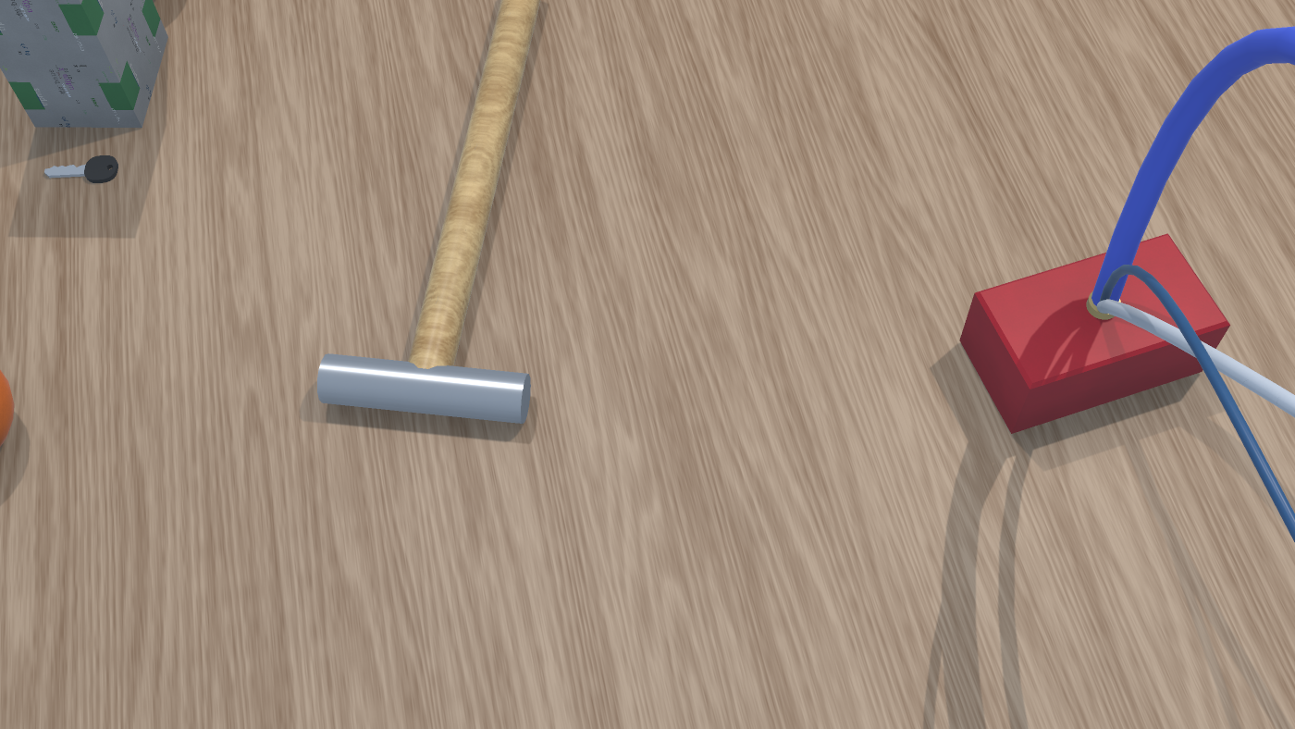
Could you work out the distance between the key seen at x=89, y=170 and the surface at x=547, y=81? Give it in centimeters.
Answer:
Approx. 28 centimeters.
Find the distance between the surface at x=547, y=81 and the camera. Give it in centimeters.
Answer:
Approx. 88 centimeters.
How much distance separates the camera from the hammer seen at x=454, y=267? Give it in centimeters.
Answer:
Approx. 77 centimeters.
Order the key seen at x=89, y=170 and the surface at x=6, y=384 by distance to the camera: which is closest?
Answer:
The surface at x=6, y=384.
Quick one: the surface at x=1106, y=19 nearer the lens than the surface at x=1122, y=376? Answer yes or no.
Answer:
No.
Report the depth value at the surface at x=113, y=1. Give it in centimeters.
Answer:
Approx. 82 centimeters.
